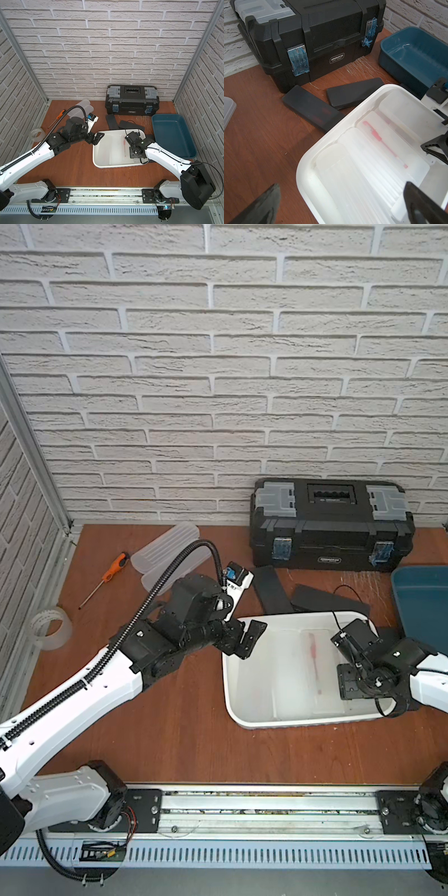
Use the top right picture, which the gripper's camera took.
The distance from the gripper fingertips to the white storage box @ (302,166) is what?

6.8 inches.

Lateral offset direction of the frosted pencil case @ (405,112) relative to the TCP: left or right?

Right.

